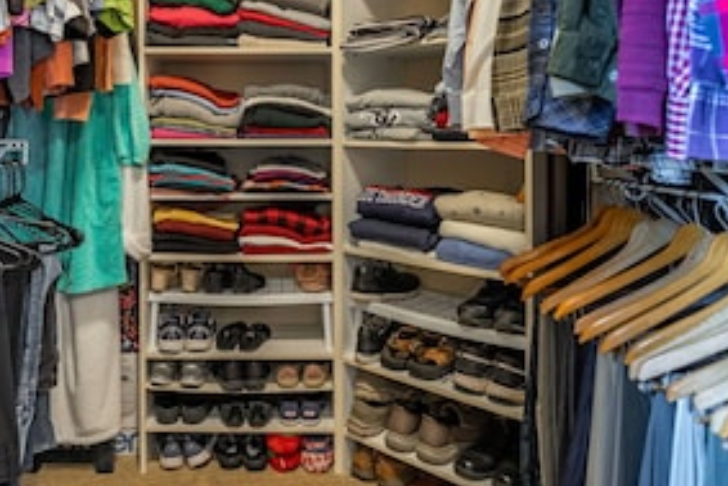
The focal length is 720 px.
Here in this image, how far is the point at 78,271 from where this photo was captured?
6.46ft

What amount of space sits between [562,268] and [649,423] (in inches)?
14.0

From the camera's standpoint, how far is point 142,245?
2030 mm

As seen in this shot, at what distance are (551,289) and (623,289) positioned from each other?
0.16m

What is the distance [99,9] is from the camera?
156 cm

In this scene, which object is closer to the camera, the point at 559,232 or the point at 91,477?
the point at 559,232

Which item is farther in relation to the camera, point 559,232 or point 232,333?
point 232,333

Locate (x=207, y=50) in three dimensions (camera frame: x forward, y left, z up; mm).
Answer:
(2023, 468, 571)

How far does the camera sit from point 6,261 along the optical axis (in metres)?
1.40

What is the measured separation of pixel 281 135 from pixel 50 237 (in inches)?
30.5

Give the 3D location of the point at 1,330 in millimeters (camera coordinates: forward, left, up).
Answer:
(1333, 695, -165)

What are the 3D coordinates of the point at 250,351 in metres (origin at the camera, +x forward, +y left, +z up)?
(2.21, 0.35, -0.32)

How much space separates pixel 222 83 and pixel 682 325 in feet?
5.73

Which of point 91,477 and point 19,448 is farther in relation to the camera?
point 91,477

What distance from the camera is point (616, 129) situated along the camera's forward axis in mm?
996

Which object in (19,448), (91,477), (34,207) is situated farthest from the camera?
(91,477)

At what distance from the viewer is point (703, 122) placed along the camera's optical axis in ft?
2.38

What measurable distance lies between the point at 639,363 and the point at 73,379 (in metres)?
1.66

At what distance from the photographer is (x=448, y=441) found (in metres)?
2.07

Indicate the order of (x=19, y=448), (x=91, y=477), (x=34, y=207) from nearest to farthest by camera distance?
(x=19, y=448), (x=34, y=207), (x=91, y=477)

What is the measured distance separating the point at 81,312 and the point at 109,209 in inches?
12.3

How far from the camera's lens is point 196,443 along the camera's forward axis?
2.25 metres

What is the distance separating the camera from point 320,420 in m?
2.27
